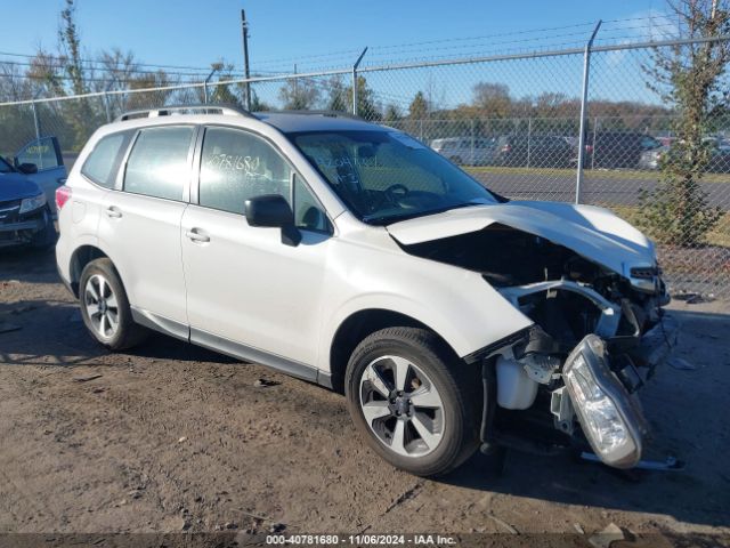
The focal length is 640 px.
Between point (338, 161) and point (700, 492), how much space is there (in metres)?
2.83

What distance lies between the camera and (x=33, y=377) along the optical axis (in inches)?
193

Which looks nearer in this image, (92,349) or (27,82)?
(92,349)

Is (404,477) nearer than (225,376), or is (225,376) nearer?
(404,477)

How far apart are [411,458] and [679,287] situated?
4932mm

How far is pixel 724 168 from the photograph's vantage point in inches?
297

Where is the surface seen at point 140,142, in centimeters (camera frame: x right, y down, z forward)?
(-177, -104, 505)

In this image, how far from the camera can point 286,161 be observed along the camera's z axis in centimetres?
398

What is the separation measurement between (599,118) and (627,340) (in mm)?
5996

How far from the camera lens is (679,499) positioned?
3281 millimetres

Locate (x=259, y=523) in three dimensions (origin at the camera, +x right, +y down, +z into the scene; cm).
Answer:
(-51, 120, 308)

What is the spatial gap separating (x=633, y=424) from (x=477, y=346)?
0.75m

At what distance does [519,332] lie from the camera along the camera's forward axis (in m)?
2.96

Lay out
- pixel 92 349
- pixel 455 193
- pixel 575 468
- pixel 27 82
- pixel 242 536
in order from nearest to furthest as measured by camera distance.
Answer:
pixel 242 536 → pixel 575 468 → pixel 455 193 → pixel 92 349 → pixel 27 82

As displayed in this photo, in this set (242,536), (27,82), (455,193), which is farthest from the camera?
(27,82)

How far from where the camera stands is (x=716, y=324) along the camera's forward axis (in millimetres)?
5945

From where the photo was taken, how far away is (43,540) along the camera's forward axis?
2.94 metres

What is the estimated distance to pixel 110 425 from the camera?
409 cm

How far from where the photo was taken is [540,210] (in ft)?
12.4

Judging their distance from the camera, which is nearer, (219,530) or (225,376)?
(219,530)

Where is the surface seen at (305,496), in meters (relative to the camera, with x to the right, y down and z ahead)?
(-0.31, 1.15, 3.30)

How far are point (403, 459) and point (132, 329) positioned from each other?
9.10 ft

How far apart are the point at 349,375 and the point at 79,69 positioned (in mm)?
33049
